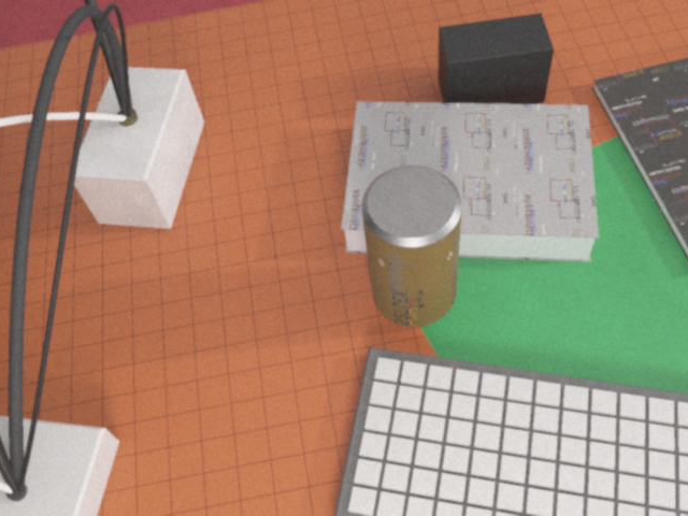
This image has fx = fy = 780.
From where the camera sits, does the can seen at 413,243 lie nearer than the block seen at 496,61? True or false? true
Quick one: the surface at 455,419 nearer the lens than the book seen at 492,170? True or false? true
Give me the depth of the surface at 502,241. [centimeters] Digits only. 60.1
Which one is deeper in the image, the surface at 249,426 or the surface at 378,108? surface at 378,108
